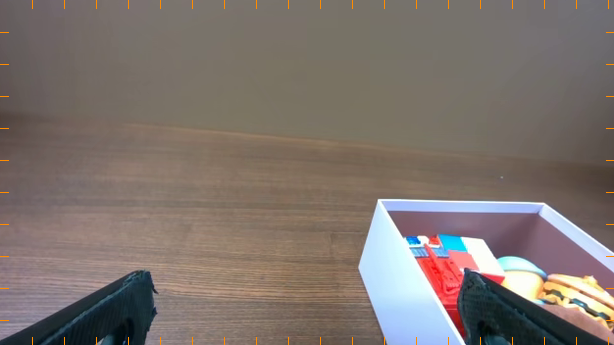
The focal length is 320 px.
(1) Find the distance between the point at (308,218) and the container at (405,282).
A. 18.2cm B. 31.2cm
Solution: A
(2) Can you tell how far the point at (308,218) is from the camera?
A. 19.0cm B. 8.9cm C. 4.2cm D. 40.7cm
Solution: D
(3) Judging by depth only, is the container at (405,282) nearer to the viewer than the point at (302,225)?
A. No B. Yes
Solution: B
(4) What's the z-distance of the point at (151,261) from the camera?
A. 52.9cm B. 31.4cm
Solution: B
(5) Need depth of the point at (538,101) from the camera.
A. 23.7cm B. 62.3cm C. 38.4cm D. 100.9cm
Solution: B
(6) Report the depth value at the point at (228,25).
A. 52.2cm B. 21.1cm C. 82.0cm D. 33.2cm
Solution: A
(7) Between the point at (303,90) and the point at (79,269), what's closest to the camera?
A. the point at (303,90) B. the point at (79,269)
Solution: B
